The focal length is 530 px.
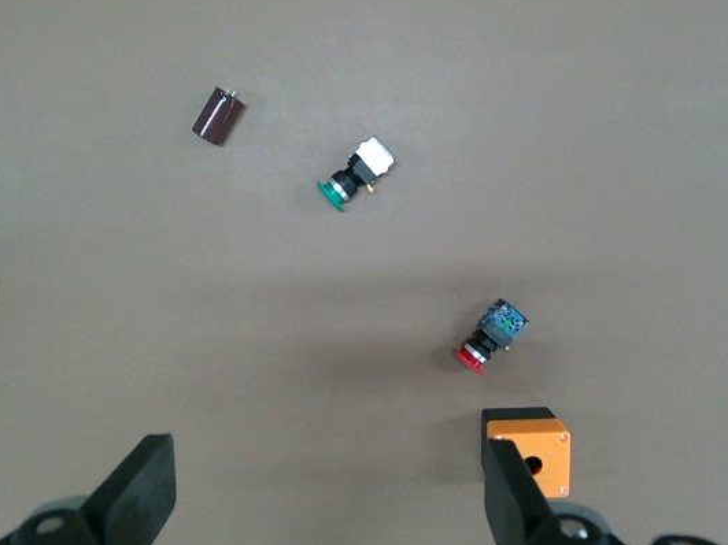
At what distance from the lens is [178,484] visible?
0.62 meters

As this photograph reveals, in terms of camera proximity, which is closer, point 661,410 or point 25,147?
point 25,147

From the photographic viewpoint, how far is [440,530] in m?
0.62

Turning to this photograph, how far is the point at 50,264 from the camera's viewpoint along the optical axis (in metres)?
0.58

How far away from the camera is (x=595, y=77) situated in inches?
21.03

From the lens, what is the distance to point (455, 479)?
610 millimetres

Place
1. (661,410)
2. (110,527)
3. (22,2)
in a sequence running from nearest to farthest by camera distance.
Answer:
1. (110,527)
2. (22,2)
3. (661,410)

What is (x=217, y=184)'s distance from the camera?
0.56 metres

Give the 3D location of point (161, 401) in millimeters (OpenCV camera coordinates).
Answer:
(-227, 145, 600)

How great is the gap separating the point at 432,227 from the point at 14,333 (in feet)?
1.56

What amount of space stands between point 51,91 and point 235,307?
0.29m

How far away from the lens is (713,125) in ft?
1.77

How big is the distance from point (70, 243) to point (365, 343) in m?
0.34

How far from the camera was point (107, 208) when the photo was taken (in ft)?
1.85

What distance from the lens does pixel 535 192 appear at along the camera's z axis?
1.820 feet

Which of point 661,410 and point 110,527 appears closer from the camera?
point 110,527

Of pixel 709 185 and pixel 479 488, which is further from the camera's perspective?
pixel 479 488

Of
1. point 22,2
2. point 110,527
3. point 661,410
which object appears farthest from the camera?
point 661,410

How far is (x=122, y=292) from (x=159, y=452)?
0.49 m

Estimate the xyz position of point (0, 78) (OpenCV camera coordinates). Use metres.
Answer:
(-0.378, -0.202, 0.545)

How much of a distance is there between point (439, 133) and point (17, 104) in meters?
0.44

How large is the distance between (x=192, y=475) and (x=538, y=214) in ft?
1.59

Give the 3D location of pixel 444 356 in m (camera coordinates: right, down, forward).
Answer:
(0.089, 0.092, 0.586)
